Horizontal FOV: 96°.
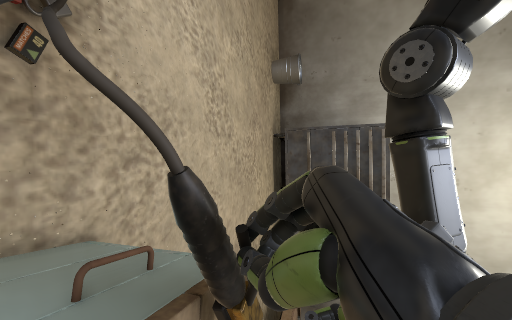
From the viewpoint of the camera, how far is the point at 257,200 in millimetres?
1671

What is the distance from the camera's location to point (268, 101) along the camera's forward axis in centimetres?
203.1

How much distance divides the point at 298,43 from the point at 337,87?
2.080ft

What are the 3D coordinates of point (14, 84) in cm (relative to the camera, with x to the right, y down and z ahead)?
(-38.7, -12.1, 36.9)

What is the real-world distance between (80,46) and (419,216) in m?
0.674

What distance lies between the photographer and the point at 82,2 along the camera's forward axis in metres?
0.475

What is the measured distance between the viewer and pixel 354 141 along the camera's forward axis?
191.7cm

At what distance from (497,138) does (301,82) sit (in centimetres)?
177.3

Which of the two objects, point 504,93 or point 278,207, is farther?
point 504,93

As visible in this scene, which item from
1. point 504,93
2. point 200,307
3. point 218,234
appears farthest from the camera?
point 504,93

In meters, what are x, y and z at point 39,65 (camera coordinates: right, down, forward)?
(-0.377, -0.165, 0.402)

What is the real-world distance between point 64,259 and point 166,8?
0.734 meters

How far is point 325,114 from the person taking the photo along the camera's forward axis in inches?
94.95

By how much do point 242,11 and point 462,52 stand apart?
1.409 meters

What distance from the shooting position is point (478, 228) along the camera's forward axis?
208.1cm

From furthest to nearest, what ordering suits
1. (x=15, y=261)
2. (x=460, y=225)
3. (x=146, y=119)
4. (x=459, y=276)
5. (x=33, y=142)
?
(x=33, y=142)
(x=15, y=261)
(x=460, y=225)
(x=146, y=119)
(x=459, y=276)

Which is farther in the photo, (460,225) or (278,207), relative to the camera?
(460,225)

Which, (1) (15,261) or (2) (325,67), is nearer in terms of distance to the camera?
(1) (15,261)

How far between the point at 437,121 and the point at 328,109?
7.294 ft

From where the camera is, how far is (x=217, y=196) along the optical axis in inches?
41.57

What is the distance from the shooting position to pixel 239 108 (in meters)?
1.340

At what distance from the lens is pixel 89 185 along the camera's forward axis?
485 mm

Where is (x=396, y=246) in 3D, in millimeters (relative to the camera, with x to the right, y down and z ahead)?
(43, 26, 71)
